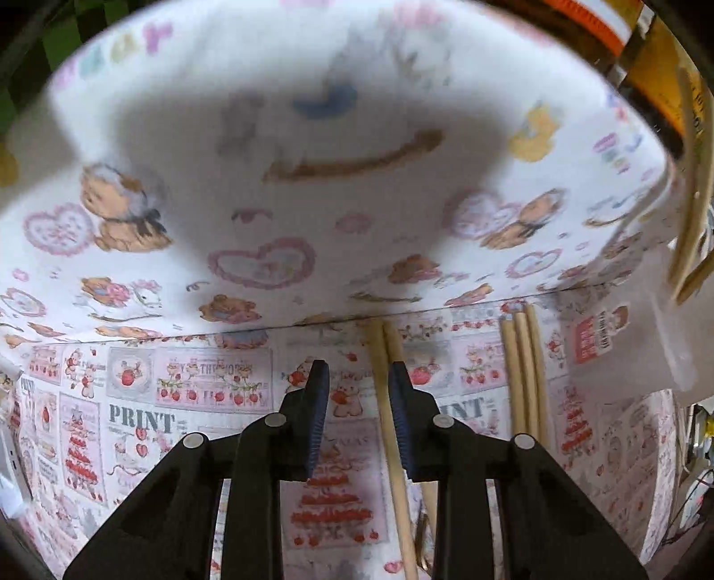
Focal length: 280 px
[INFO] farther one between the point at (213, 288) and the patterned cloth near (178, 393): patterned cloth near (178, 393)
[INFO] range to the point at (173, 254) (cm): 7.1
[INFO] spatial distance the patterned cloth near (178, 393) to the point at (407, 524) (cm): 14.4
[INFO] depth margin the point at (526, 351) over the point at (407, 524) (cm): 4.7
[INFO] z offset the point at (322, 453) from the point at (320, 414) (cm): 3.4
